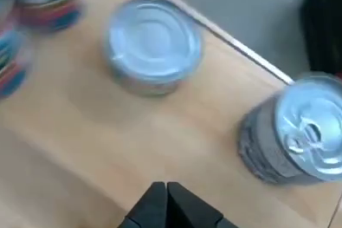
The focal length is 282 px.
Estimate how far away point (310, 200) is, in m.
0.267
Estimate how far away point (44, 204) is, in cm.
27.6
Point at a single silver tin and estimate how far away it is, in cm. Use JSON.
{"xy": [152, 45], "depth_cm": 25.1}
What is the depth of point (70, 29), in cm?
27.3
